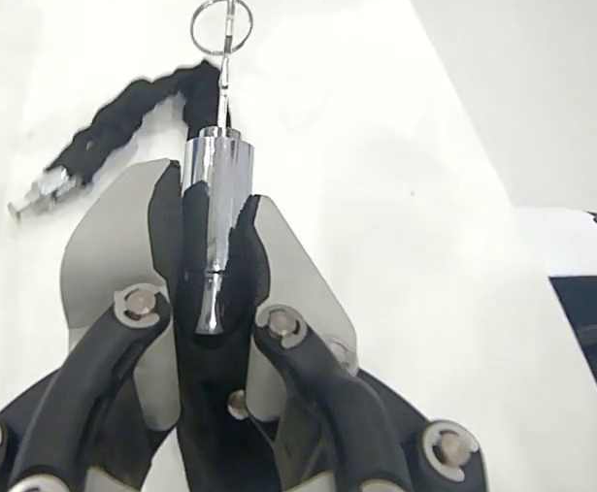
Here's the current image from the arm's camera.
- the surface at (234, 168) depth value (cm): 12
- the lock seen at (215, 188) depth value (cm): 11
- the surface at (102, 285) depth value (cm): 9
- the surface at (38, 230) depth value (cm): 22
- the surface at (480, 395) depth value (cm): 27
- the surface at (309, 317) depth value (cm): 9
